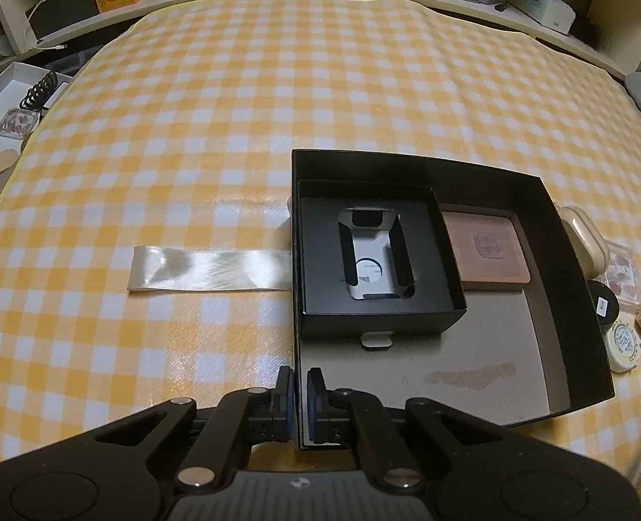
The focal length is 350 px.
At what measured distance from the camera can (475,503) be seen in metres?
0.047

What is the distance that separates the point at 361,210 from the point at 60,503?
0.229m

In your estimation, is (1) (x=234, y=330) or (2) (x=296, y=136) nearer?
(1) (x=234, y=330)

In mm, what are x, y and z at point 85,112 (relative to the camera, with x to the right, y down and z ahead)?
(-265, -179, 310)

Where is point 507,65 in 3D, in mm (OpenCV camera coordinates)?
(293, -309, 426)

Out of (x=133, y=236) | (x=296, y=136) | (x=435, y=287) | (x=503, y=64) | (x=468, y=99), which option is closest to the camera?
(x=435, y=287)

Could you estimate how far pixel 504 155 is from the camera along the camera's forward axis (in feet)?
1.087

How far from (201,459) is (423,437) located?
0.177 feet

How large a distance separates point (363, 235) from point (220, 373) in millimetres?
135

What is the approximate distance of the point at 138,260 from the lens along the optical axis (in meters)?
0.229

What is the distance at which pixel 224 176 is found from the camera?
0.279 meters

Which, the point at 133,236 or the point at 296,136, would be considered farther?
the point at 296,136

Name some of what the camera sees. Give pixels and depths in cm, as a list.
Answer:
- large black open cardboard box [555,264]: 21.7 cm

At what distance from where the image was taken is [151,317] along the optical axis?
21.7 centimetres

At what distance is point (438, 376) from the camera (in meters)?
0.213

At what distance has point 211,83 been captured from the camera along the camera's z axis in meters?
0.338

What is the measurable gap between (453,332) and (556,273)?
9.3cm

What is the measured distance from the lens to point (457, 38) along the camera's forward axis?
44.0 centimetres
